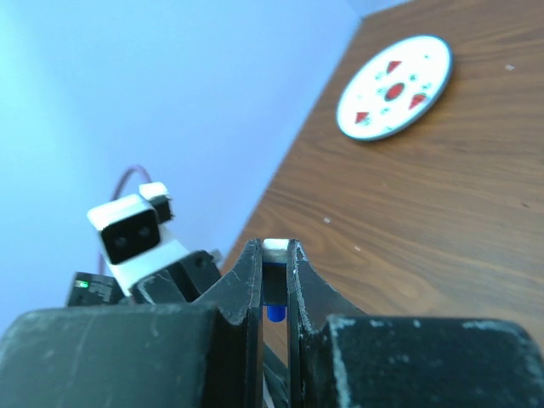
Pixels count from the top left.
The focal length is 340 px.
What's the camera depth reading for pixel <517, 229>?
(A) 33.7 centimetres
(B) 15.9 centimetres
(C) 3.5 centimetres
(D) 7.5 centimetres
A

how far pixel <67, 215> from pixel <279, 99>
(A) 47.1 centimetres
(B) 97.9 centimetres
A

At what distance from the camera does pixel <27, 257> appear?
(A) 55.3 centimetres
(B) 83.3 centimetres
A

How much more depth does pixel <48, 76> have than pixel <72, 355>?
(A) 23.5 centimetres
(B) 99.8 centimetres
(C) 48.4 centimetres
C

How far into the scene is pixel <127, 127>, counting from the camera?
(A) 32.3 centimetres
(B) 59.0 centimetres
B

